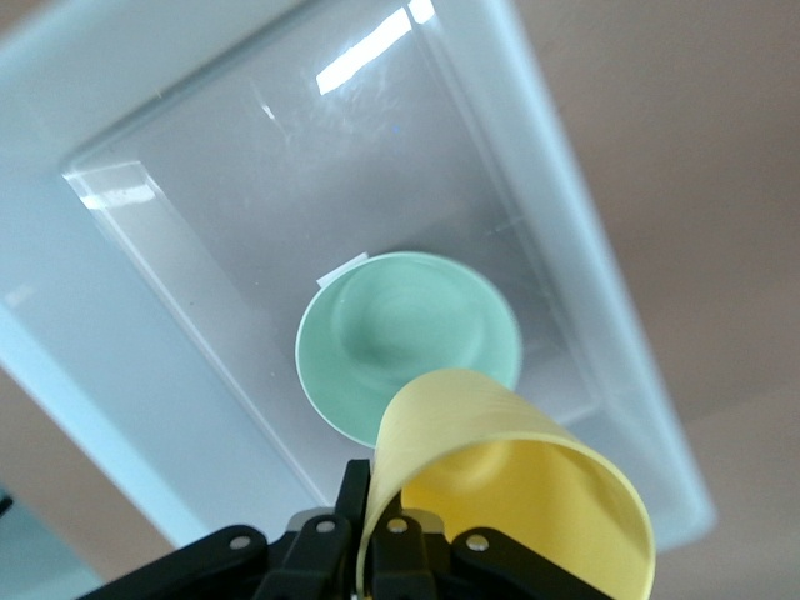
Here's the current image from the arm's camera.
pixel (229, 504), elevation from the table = 0.047 meters
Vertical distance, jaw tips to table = 0.147 meters
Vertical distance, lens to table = 0.275 meters
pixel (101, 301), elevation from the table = 0.019 meters
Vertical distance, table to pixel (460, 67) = 0.000 meters
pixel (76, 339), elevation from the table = 0.039 meters
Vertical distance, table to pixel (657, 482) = 0.043 meters
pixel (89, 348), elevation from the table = 0.038 meters
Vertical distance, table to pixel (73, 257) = 0.016 meters
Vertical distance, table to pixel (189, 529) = 0.064 meters
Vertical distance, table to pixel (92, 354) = 0.039 meters
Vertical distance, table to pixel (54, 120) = 0.000 meters
